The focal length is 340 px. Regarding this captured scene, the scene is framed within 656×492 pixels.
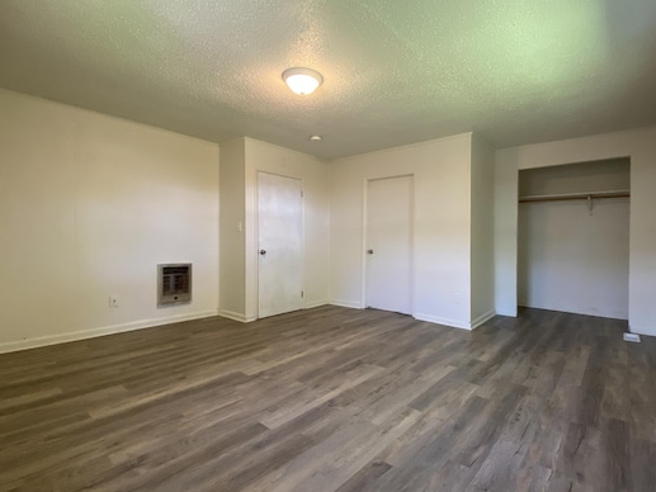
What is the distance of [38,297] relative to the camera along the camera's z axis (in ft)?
12.3

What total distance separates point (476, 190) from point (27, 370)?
5.06 meters

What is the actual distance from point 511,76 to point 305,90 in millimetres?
1749

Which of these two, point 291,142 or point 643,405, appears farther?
point 291,142

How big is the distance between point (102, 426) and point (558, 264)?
5949mm

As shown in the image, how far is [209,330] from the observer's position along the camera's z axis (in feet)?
14.3

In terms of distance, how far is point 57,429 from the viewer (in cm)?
218

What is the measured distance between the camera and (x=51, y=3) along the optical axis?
6.98 feet

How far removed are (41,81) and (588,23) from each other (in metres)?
4.40

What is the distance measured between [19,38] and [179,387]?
275 cm

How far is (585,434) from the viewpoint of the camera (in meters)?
1.94

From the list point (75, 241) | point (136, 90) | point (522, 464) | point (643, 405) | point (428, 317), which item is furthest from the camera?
point (428, 317)

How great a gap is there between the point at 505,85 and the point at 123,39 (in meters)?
3.04

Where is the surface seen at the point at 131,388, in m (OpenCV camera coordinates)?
(-1.49, 1.09, 2.73)

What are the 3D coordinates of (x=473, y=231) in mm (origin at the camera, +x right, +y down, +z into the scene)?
(1928, -193, 4356)

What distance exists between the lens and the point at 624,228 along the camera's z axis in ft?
15.3

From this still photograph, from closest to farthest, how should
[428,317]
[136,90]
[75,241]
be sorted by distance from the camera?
1. [136,90]
2. [75,241]
3. [428,317]

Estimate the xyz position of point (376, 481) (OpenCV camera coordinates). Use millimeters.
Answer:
(239, 1127, 1636)

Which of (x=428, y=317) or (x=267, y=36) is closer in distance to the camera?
(x=267, y=36)

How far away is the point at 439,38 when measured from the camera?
90.0 inches

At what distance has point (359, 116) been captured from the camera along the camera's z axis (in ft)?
12.5

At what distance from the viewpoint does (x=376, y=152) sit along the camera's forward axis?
5.33m

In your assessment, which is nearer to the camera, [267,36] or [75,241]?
[267,36]
